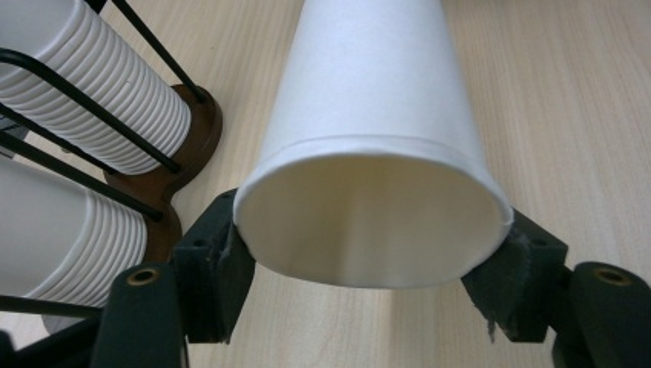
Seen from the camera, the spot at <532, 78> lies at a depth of 19.9cm.
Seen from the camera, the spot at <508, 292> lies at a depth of 6.9cm.
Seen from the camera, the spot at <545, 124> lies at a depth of 18.4cm.
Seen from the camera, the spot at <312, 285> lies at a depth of 18.2cm.
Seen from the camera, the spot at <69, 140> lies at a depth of 21.0cm.
